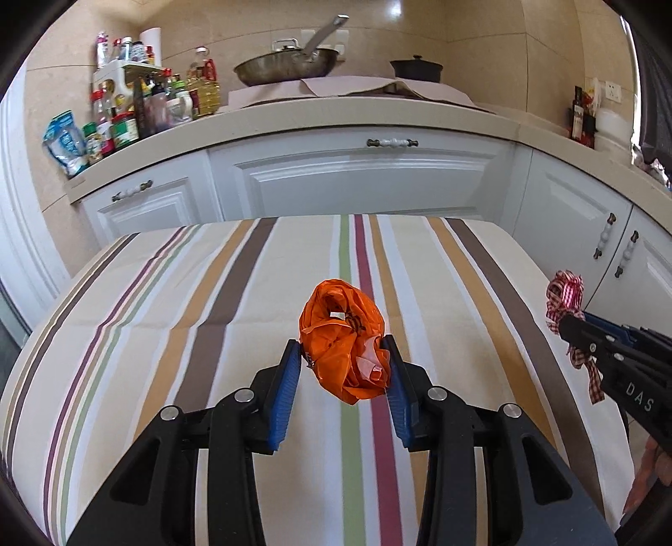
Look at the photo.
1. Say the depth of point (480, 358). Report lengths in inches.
It's roughly 6.9in from the lens.
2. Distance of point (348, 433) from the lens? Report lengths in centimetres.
The camera is 14.1cm from point (348, 433).
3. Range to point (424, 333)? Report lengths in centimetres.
Looks like 20.0cm.
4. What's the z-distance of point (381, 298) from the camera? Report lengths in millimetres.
Point (381, 298) sits about 235mm away.
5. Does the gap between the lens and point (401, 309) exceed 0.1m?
yep
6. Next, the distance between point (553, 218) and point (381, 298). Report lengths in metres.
Roughly 0.619m.
